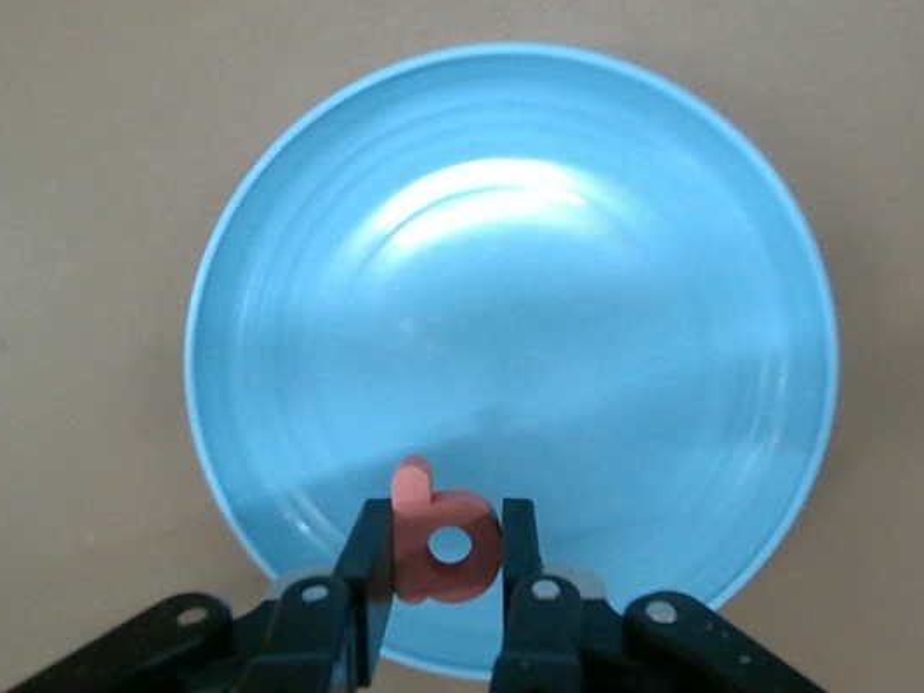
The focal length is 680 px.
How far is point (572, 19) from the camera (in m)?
0.22
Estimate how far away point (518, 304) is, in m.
0.22
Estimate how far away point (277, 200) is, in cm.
20.8
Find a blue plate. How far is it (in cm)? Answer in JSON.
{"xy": [624, 207], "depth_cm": 21.6}
